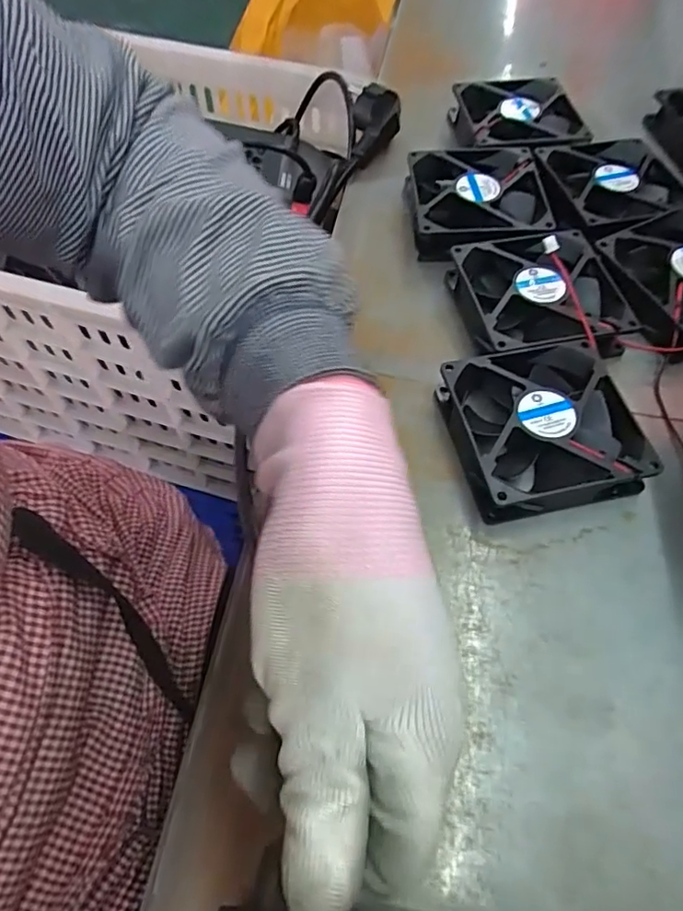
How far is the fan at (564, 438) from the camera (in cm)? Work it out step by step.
Opposite edges: (456, 455), (635, 418)
Physical span ~ 10.1 cm
Span in pixels = sqrt((635 - 456)**2 + (455 - 418)**2) = 183 px
Focal length ~ 570 px
Depth = focal length * physical span / span in pixels = 570 * 10.1 / 183 = 31.5 cm
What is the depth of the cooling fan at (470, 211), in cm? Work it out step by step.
Opposite edges: (407, 203), (549, 204)
Physical span ~ 10.5 cm
Span in pixels = sqrt((549 - 407)**2 + (204 - 203)**2) = 142 px
Depth = focal length * physical span / span in pixels = 570 * 10.5 / 142 = 42.1 cm
